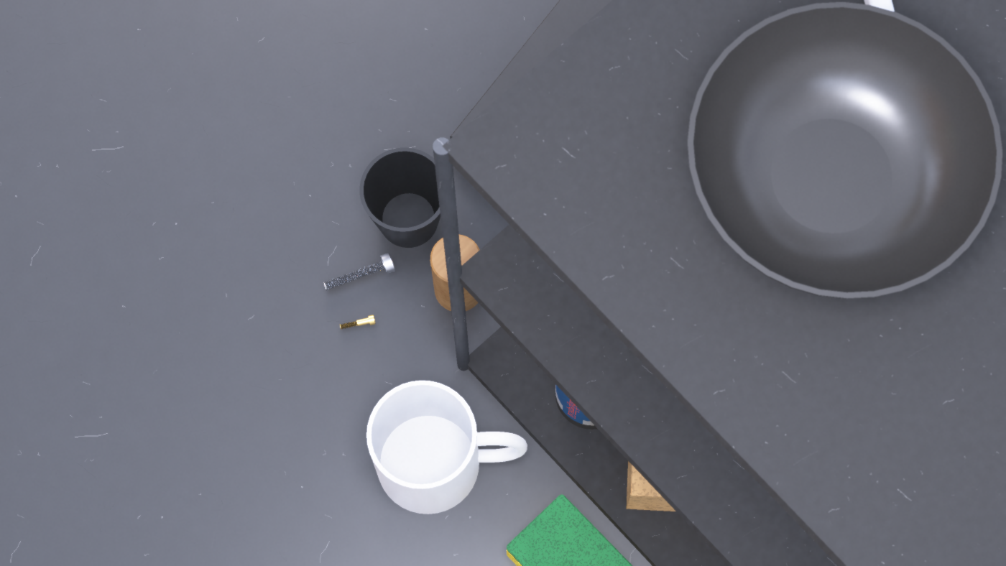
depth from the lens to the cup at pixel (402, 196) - 5.3ft.
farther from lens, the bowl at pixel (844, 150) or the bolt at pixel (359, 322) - The bolt.
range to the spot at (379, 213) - 5.2ft.
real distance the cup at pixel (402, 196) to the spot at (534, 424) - 0.7ft.
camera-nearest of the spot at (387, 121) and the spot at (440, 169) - The spot at (440, 169).
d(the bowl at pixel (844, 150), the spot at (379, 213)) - 1.9ft.
